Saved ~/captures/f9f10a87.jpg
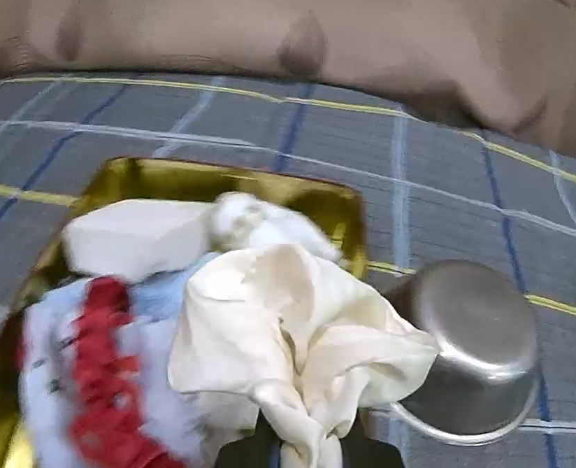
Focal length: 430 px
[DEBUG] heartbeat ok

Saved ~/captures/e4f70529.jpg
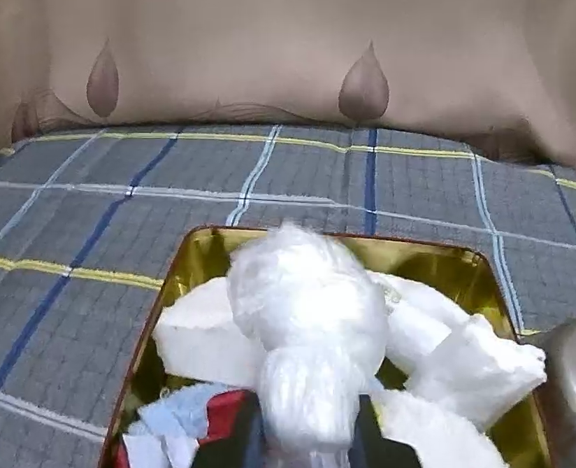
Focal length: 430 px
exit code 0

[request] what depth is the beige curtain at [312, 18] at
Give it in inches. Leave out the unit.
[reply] 15.2
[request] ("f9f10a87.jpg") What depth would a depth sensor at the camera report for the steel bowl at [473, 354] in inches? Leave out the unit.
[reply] 8.0
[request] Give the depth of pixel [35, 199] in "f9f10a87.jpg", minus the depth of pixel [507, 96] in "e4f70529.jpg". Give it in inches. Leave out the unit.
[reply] -3.5
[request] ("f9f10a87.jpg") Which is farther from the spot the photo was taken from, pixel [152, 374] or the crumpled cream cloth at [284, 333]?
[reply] pixel [152, 374]
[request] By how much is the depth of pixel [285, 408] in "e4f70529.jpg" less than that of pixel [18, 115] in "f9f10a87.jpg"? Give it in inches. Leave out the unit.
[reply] 12.0
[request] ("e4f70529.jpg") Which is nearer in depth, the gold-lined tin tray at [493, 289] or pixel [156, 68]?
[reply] gold-lined tin tray at [493, 289]
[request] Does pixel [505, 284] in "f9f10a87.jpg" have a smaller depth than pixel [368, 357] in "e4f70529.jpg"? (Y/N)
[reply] N.
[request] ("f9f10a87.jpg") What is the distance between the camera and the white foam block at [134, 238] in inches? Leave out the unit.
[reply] 8.5
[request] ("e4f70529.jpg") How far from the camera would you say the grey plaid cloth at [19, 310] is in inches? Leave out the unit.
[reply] 9.7
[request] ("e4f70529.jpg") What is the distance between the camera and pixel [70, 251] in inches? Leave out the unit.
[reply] 11.7
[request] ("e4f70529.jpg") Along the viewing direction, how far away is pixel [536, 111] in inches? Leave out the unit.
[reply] 15.5
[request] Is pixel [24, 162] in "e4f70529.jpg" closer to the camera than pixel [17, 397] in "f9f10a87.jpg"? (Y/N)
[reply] N.
